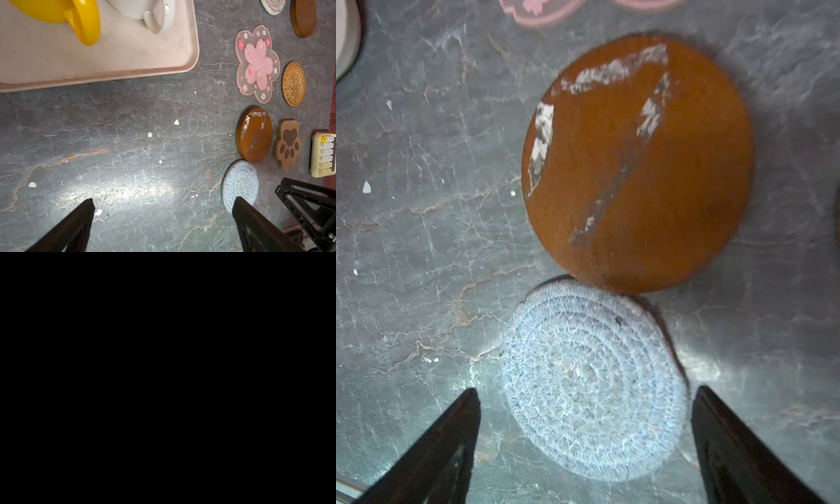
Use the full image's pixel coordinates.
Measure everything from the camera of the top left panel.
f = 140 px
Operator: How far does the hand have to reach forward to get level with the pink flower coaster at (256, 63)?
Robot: 26.4 centimeters or so.
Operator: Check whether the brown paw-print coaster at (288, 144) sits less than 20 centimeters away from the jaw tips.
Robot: no
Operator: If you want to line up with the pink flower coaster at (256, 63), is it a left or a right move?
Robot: Right, judging by the image.
